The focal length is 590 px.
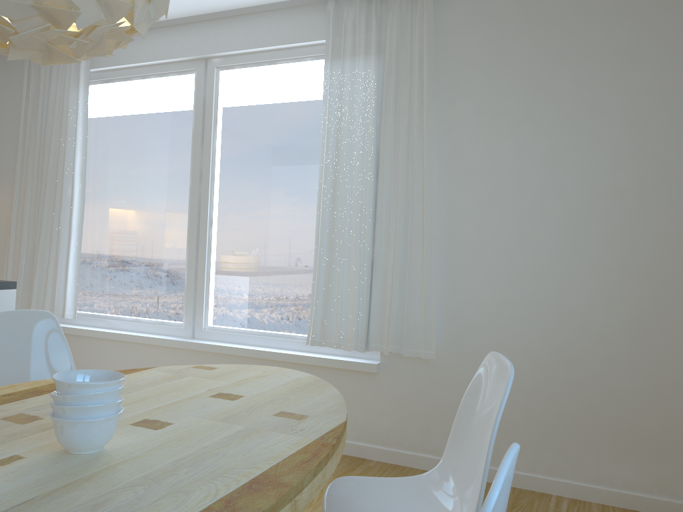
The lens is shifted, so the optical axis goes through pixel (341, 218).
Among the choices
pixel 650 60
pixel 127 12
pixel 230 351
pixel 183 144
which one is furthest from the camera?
pixel 183 144

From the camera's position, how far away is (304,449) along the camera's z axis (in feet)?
4.40

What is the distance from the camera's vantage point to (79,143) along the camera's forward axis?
436 cm

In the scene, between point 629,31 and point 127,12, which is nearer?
point 127,12

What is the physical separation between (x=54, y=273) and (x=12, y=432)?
321cm

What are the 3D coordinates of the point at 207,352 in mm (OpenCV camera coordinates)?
(-876, 871, 3846)

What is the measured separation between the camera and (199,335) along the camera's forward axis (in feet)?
13.0

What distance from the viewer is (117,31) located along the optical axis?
1.36 m

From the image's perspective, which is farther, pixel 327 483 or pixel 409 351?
pixel 409 351

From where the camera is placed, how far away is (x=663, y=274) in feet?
9.20

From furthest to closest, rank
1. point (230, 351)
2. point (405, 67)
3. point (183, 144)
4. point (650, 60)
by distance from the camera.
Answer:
point (183, 144)
point (230, 351)
point (405, 67)
point (650, 60)

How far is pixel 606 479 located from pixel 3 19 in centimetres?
306

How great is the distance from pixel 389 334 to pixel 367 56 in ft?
5.24

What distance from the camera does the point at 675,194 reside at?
2804 mm

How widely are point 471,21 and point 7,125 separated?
3.76m

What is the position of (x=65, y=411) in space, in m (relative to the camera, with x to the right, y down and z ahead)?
(-0.58, 0.40, 1.24)

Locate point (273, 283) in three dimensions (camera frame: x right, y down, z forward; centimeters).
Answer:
(-43, 42, 378)

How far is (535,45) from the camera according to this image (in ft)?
10.2

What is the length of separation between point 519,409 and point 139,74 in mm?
3395

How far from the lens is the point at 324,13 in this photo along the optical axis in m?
3.64

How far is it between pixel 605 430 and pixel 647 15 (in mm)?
2039

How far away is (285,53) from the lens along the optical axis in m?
3.81

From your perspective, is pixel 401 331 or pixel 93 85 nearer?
pixel 401 331
